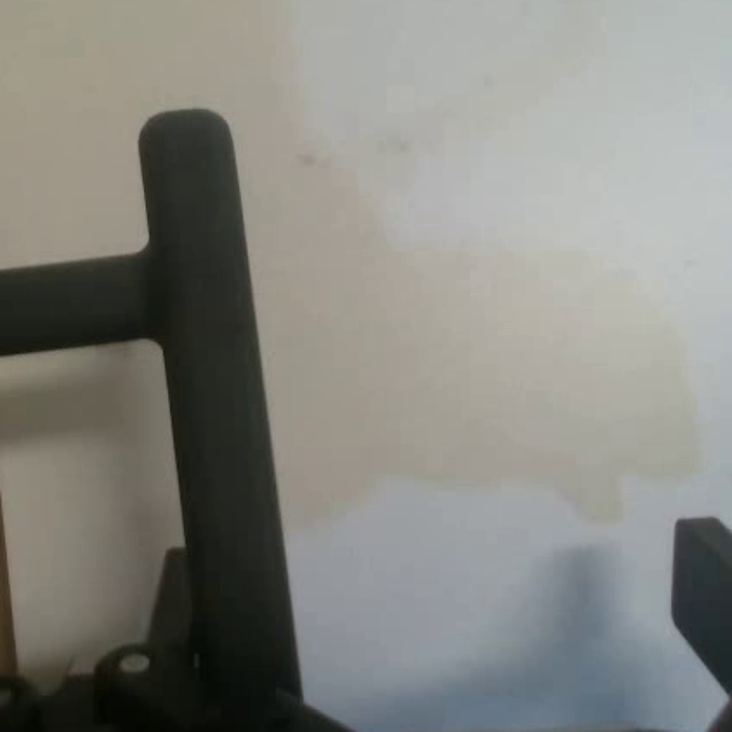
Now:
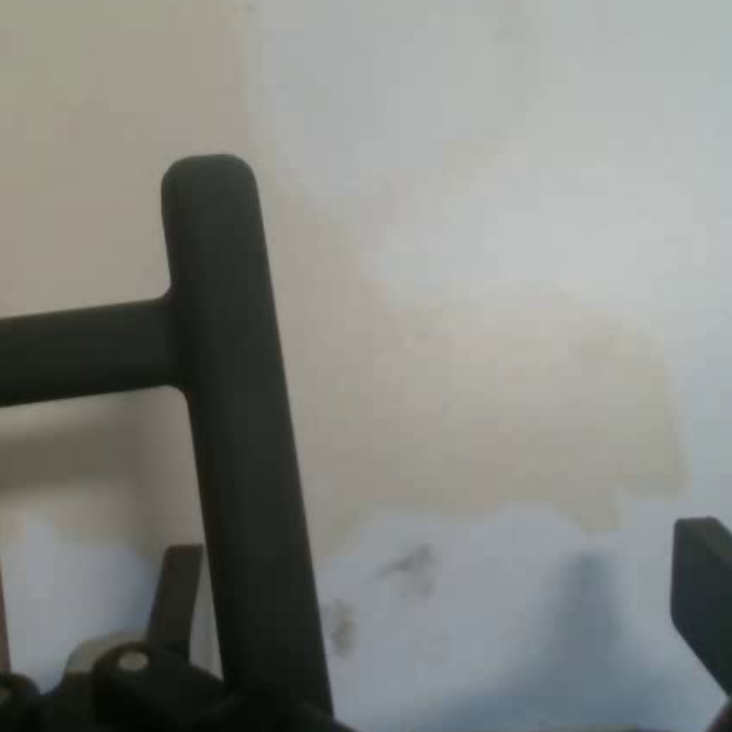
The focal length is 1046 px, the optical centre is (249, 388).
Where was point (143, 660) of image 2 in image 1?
on the gripper
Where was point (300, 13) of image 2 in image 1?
out of view
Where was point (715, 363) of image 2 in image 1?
out of view
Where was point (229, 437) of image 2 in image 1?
moved
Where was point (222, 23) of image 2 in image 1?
out of view
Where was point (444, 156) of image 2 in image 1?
out of view
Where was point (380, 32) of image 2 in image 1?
out of view
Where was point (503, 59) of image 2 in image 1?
out of view
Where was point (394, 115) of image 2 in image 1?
out of view
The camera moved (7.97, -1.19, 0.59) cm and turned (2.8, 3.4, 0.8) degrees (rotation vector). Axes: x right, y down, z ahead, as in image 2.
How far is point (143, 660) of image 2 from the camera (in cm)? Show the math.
Match in image 1: it moves with the camera, so can't triangulate
Depth by eye ≈ 12.8 cm
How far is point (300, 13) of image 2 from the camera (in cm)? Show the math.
Match in image 1: out of view, so can't triangulate
Depth by eye ≈ 23.7 cm
